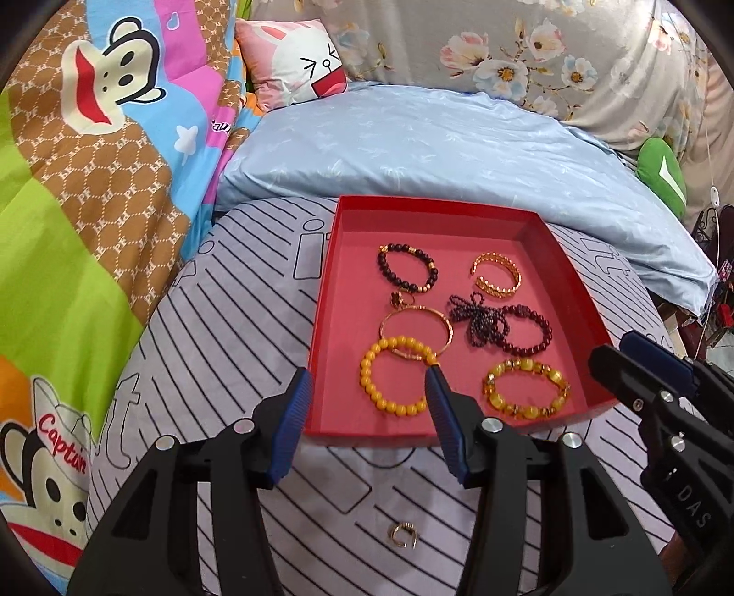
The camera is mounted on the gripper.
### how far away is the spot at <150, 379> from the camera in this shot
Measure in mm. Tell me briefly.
The spot at <150, 379> sits about 194 millimetres away.

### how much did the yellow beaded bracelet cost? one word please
unknown

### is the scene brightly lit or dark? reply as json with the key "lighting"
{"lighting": "bright"}

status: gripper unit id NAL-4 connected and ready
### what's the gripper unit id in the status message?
the gripper unit id is NAL-4.

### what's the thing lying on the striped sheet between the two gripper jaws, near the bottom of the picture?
a small gold-colored coiled ring

